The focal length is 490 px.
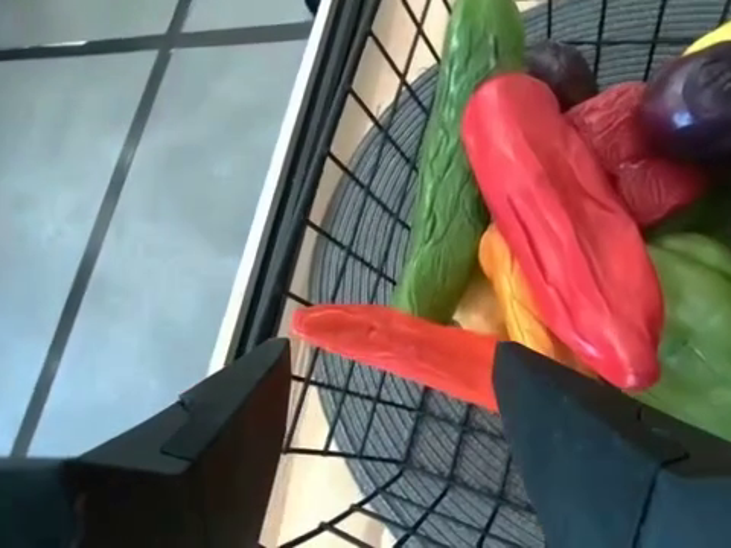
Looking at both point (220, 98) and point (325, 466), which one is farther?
point (220, 98)

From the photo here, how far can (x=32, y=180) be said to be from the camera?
1.995 metres

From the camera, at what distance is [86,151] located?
1.919 metres

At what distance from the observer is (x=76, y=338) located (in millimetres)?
1651

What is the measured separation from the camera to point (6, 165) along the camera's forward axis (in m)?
2.091

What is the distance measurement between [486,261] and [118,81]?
219.5 cm

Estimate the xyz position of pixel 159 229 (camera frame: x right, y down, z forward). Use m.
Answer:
(-0.697, -0.152, 1.651)

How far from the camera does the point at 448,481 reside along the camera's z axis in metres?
0.256

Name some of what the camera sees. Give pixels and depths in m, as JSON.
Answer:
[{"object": "green cucumber", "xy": [453, 168], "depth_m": 0.223}, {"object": "green pepper", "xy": [719, 335], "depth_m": 0.159}, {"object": "long red pepper", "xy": [559, 229], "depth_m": 0.168}]

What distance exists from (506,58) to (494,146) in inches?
2.21

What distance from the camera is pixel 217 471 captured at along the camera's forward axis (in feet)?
0.202

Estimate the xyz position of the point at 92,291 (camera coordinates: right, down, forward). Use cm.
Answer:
(-95.1, 6.1, 169.0)

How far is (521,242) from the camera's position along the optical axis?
0.583ft

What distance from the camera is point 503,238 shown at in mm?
199

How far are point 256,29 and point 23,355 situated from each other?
4.703ft

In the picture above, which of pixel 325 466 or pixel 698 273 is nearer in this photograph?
pixel 698 273

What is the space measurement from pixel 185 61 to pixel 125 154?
1.368 ft

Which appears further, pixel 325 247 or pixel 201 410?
pixel 325 247
